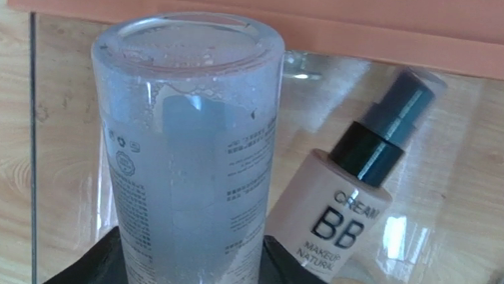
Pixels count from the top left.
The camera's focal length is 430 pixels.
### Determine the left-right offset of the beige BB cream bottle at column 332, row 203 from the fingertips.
Right 4.9 centimeters

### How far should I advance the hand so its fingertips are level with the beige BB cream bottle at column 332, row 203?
About 1.5 centimeters

